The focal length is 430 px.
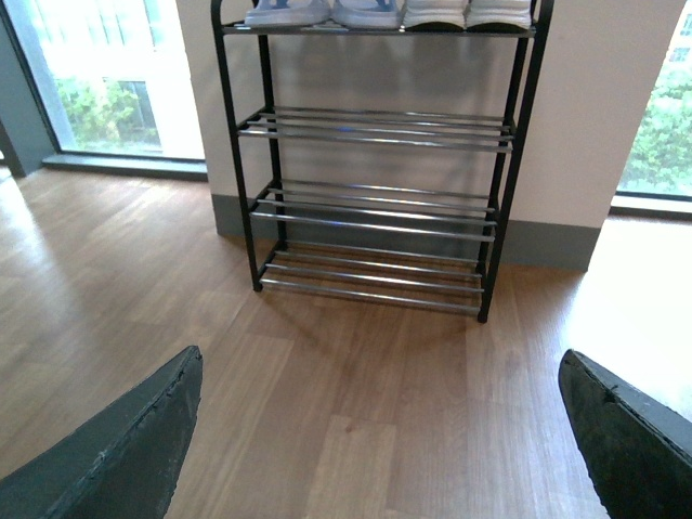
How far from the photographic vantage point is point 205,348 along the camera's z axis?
0.830m

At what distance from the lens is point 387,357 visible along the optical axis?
2.646 feet

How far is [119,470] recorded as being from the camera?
6.7 centimetres

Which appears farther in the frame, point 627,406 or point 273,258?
point 273,258

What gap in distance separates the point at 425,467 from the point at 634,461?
615 millimetres

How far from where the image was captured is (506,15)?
0.586 m

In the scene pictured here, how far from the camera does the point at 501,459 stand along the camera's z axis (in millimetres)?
630

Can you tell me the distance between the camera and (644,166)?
1172mm

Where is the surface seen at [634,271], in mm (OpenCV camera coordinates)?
(693, 29, 1028)

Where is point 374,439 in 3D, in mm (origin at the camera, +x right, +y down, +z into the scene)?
(44, 280, 665)

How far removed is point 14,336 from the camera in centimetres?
87.9

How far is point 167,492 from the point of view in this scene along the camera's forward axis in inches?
3.22

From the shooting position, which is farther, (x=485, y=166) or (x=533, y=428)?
(x=485, y=166)

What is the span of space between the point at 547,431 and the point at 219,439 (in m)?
0.515

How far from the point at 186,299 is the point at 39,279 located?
398 mm

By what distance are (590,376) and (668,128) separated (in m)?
1.342

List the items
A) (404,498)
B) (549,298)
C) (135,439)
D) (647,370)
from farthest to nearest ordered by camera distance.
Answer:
(549,298), (647,370), (404,498), (135,439)
